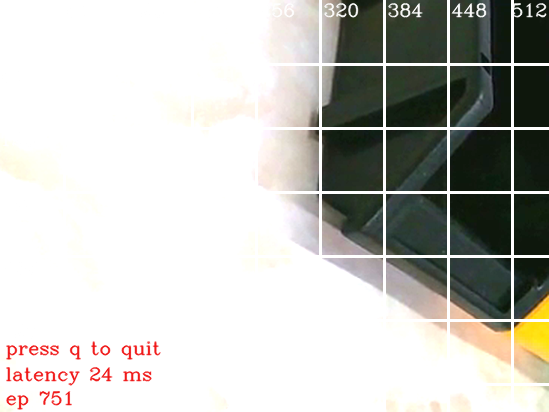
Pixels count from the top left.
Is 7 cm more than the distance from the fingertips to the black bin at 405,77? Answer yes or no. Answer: No
